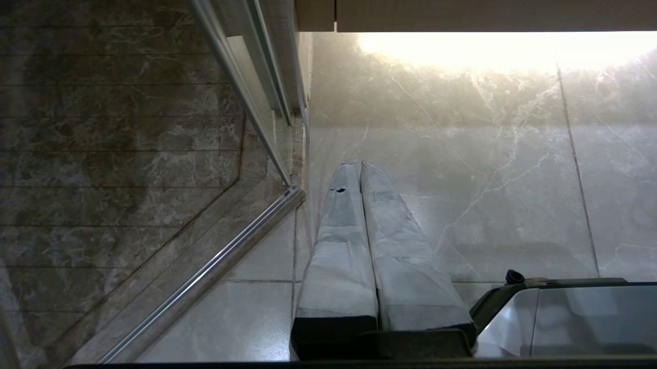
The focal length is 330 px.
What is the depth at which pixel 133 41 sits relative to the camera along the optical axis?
0.77 metres

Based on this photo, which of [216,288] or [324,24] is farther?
[216,288]

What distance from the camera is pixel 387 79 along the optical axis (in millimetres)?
755

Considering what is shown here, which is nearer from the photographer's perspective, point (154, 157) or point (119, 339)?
point (119, 339)

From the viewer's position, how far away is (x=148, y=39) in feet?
2.53

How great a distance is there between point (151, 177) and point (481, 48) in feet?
2.57

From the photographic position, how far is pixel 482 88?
29.34 inches

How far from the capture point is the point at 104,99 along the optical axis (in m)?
0.73

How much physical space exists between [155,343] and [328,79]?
635mm

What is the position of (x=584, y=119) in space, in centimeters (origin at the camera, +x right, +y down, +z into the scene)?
(55.7, -15.7, 72.3)

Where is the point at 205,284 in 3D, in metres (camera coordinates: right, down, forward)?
(-0.229, 0.174, 0.617)

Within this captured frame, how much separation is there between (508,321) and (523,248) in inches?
12.32

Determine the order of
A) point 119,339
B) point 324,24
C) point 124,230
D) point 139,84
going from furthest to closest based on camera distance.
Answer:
point 139,84
point 124,230
point 119,339
point 324,24

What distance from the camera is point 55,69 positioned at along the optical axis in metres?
0.76

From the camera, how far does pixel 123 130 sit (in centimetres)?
71.0

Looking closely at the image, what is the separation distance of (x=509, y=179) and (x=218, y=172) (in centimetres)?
60.1

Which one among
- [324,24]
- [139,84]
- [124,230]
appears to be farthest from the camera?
[139,84]

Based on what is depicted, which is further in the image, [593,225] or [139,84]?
[139,84]

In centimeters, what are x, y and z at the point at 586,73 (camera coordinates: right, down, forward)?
(58.4, -26.8, 75.2)

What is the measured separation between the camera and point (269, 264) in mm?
647

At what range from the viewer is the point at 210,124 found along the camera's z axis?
709 mm

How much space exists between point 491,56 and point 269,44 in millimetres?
556

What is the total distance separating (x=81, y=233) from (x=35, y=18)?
22.08 inches
